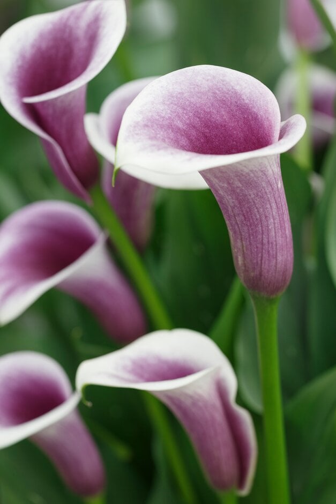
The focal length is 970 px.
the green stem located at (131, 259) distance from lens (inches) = 16.9
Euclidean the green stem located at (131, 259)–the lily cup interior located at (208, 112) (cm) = 10.4
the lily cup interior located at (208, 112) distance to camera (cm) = 34.7
